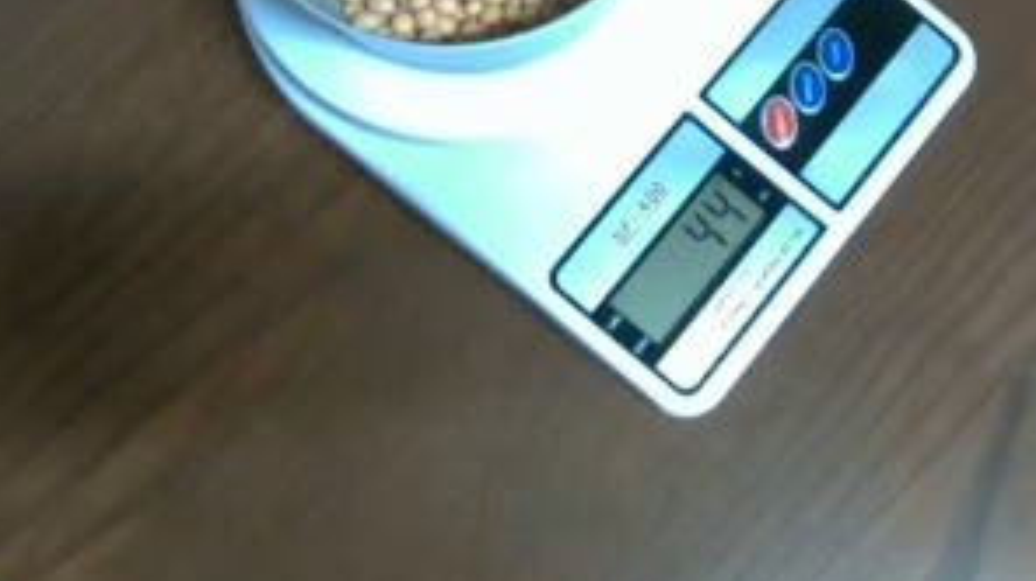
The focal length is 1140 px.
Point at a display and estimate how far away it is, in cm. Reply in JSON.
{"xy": [708, 232], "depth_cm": 34.2}
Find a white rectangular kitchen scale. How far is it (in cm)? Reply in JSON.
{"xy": [652, 169], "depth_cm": 34.1}
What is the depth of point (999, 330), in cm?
35.4
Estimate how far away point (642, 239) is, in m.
0.34
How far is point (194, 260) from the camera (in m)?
0.36
